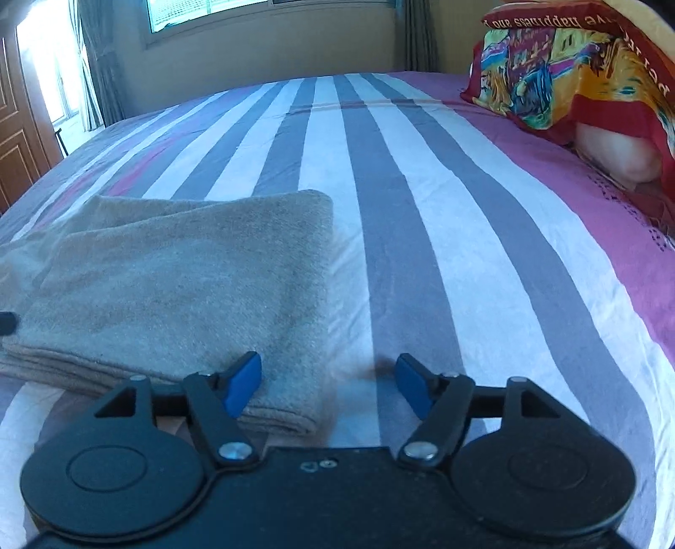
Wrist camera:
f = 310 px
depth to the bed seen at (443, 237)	22.4 cm.
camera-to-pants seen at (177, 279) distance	17.6 cm.
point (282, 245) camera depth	19.0 cm.
